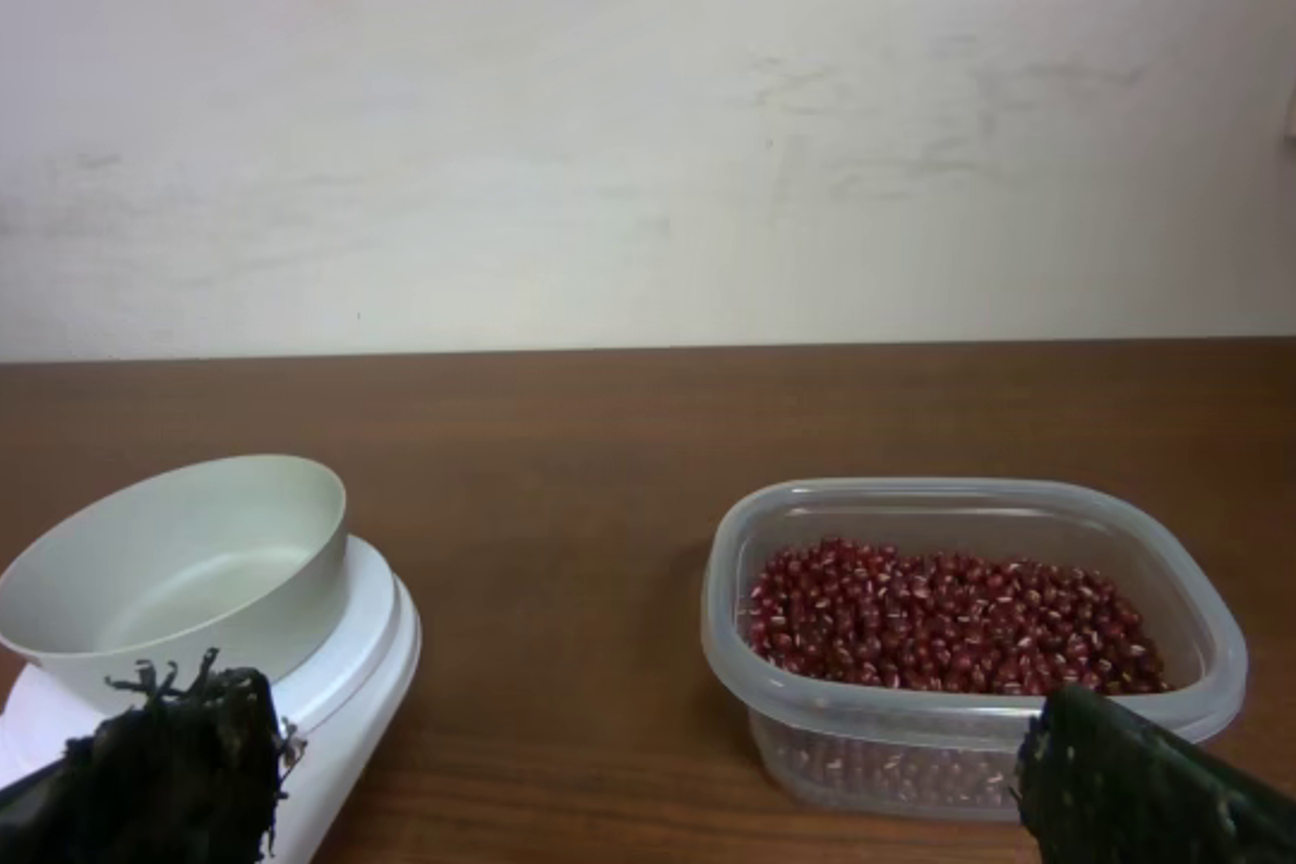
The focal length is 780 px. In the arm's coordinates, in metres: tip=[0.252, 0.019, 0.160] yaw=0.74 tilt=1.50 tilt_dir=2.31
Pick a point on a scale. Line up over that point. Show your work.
Scale: at (342, 692)
Spot straight below the gripper: below the picture
Error right in the picture ≈ -0.132 m
Error up in the picture ≈ 0.139 m
Picture right, in the arm's axes = (cos(yaw), sin(yaw)) = (cos(0.74), sin(0.74)) = (0.738, 0.674)
Picture up, in the arm's axes = (-sin(yaw), cos(yaw)) = (-0.674, 0.738)
Move = error right × picture right + error up × picture up = -0.132 × (0.738, 0.674) + 0.139 × (-0.674, 0.738) = (-0.191, 0.014) m
Goal = tip + move = (0.252, 0.019) + (-0.191, 0.014) = (0.061, 0.033) m
Distance to move = √((-0.191)² + 0.014²) = 0.192 m
Lined up before the move (within 0.02 m)? 0.192 ≥ 0.02, so no
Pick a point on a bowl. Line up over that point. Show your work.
Bowl: at (193, 565)
Spot straight below the gripper: below the picture
Error right in the picture ≈ -0.217 m
Error up in the picture ≈ 0.202 m
Picture right, in the arm's axes = (cos(yaw), sin(yaw)) = (cos(0.74), sin(0.74)) = (0.738, 0.674)
Picture up, in the arm's axes = (-sin(yaw), cos(yaw)) = (-0.674, 0.738)
Move = error right × picture right + error up × picture up = -0.217 × (0.738, 0.674) + 0.202 × (-0.674, 0.738) = (-0.296, 0.003) m
Goal = tip + move = (0.252, 0.019) + (-0.296, 0.003) = (-0.044, 0.022) m
Distance to move = √((-0.296)² + 0.003²) = 0.296 m
Lined up before the move (within 0.02 m)? 0.296 ≥ 0.02, so no
